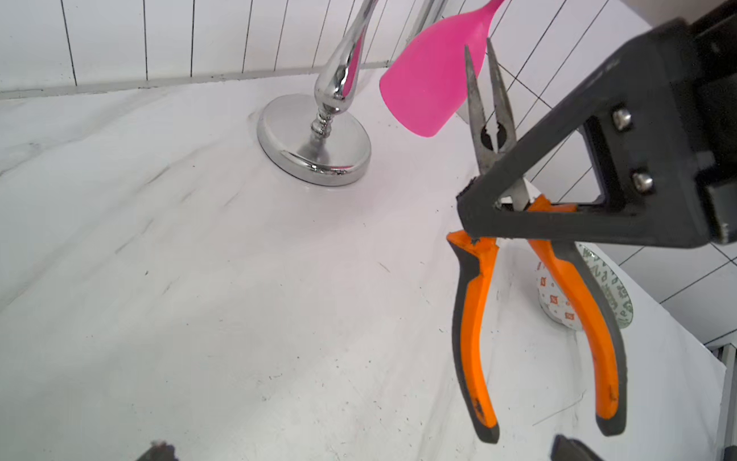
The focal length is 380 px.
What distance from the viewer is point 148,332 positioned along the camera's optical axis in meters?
0.281

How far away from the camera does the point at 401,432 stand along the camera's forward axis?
0.312 metres

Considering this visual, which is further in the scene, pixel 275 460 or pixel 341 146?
pixel 341 146

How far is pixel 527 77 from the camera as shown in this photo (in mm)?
686

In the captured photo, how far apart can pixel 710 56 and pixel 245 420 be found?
30.0cm

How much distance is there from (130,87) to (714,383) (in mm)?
840

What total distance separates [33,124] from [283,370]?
32.2cm

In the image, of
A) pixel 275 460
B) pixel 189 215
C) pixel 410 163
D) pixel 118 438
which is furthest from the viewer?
pixel 410 163

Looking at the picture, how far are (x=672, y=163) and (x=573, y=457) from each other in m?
0.078

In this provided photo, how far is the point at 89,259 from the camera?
297mm

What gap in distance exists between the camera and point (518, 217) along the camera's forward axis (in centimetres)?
13.0

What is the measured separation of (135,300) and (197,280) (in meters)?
0.048

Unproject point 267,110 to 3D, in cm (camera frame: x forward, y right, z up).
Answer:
(47.8, -12.7, 14.0)

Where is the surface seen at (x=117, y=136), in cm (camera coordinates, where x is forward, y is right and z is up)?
(38.4, -25.7, 8.9)

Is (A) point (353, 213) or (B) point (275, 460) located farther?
(A) point (353, 213)

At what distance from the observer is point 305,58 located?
647mm

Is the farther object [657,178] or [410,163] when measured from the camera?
[410,163]

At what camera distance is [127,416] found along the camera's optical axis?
245 mm

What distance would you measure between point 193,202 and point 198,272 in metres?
0.077

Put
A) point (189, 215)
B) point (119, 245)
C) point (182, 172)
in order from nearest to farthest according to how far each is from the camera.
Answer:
point (119, 245) < point (189, 215) < point (182, 172)

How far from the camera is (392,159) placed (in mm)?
556

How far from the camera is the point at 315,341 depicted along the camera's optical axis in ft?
1.086

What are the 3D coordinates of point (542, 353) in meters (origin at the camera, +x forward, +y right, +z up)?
(0.430, 0.191, -0.128)
